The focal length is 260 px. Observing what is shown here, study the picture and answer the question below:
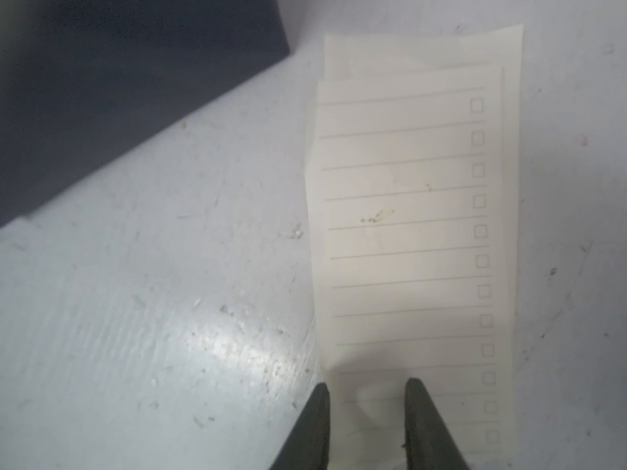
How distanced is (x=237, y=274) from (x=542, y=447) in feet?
0.407

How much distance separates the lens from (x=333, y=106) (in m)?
0.098

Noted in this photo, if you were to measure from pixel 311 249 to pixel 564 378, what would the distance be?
10.1 centimetres

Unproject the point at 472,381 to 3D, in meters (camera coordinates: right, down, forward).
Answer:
(0.057, 0.049, 0.086)

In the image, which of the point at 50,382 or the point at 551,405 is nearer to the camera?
the point at 551,405

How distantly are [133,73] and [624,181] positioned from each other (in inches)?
6.44

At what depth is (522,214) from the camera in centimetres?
8.7

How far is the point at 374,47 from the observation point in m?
0.097

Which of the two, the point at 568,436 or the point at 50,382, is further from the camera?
the point at 50,382

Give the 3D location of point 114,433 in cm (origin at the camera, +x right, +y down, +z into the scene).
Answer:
(-7.1, 6.7, 10.4)

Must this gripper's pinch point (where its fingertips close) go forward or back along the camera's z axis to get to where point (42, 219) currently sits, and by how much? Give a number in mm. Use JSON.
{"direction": "forward", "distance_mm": 19}

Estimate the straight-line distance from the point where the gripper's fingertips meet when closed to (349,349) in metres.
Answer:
0.016

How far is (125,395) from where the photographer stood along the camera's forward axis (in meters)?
0.104

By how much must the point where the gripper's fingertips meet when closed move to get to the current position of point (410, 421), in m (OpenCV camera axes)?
(0.011, -0.002, -0.018)

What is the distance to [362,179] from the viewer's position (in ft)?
0.312

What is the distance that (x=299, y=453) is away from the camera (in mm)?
62

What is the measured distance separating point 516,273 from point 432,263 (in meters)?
0.031

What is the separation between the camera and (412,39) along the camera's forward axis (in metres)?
0.095

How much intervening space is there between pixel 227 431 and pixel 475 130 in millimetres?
136

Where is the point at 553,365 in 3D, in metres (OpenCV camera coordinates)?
(0.086, 0.044, 0.083)

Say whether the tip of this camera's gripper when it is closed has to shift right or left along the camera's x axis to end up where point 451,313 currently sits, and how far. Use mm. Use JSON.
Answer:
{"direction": "right", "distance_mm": 32}

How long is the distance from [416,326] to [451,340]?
1.3cm

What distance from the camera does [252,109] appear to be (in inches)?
4.00

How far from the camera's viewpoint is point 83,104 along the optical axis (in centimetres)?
8.1
